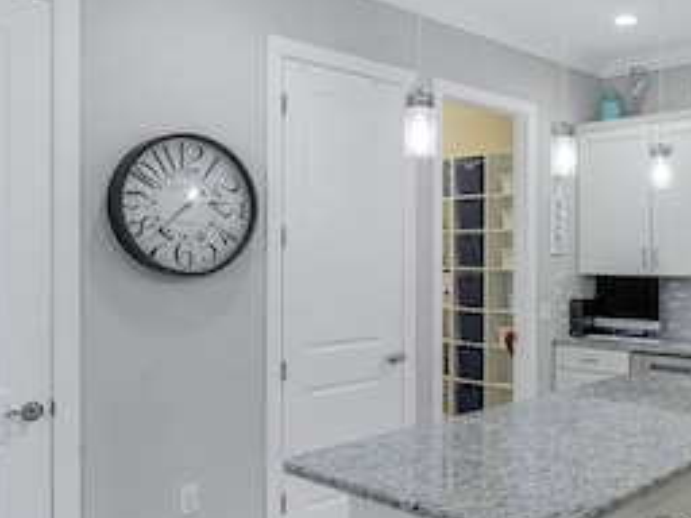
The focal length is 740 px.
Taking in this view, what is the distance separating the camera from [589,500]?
1586 millimetres

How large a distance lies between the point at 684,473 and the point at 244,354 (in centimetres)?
208

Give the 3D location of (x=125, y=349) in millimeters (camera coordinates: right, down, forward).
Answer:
(-784, 345, 3111)

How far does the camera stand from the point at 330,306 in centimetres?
371

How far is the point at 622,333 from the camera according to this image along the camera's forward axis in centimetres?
482

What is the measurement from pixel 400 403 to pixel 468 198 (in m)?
2.26

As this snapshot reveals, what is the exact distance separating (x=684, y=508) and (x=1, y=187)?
242cm

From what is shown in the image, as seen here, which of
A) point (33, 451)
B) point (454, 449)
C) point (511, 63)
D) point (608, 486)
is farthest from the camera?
point (511, 63)

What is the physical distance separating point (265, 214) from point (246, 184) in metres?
0.17

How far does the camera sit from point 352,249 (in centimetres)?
378

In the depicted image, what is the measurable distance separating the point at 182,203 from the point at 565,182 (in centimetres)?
281

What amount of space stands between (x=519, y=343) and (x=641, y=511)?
310cm

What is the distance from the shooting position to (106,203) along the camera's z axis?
3.07m

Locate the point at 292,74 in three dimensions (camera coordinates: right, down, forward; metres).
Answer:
(-0.20, -0.85, 3.57)

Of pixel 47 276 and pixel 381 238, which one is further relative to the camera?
pixel 381 238

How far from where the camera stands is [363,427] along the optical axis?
3821mm

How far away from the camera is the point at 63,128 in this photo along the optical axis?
2.97m

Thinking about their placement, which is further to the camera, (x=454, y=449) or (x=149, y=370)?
(x=149, y=370)

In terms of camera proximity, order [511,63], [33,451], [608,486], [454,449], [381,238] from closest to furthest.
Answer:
[608,486] → [454,449] → [33,451] → [381,238] → [511,63]

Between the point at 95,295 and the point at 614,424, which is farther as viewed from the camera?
the point at 95,295

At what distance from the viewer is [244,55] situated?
11.2 feet

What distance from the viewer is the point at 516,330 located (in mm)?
4829

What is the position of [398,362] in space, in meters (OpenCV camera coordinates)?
(0.30, 0.55, 3.96)
